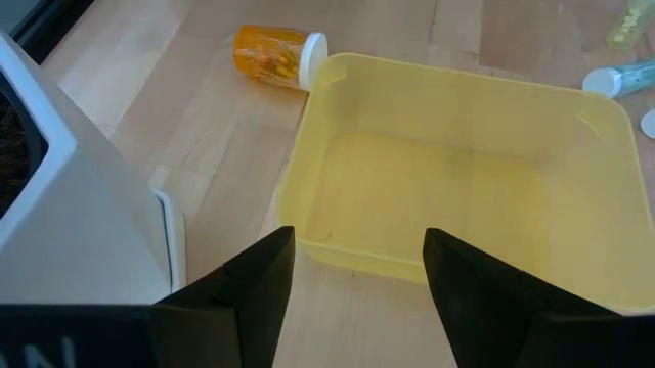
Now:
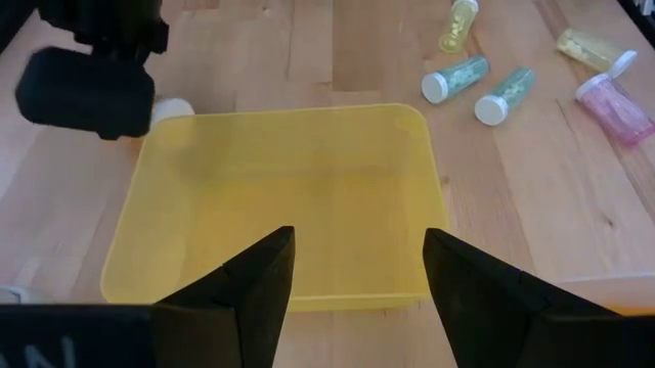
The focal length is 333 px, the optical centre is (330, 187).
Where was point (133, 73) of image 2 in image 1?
moved
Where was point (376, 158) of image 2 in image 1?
[530, 147]
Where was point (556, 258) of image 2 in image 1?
out of view
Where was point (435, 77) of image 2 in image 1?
[609, 72]
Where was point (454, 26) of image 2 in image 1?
[627, 19]
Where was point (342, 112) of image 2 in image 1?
[528, 90]
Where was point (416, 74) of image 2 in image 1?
[574, 65]
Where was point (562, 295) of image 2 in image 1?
on the gripper
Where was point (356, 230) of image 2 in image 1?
[494, 217]
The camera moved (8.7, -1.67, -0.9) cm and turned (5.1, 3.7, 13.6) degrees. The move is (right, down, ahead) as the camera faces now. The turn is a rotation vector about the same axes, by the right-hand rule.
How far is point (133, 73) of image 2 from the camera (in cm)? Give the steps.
Same point in image 1: it moved, so can't triangulate
Estimated depth ≈ 19.1 cm
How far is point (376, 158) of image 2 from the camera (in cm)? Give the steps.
Same point in image 1: (530, 147)
Lens distortion: small
Corrected for the turn = (530, 147) rotated by (-5.1, -3.7, -13.6) degrees = (489, 136)
Parallax in x = 489 − 376 = 113 px
Pixels from centre = 489 − 330 = 159 px
Depth = (focal length × move right − pixels from centre × move ahead) / parallax = (333 × 8.7 − 159 × (-0.9)) / 113 = (2897.1 − (-143.1)) / 113 = 3040.2 / 113 = 26.9 cm
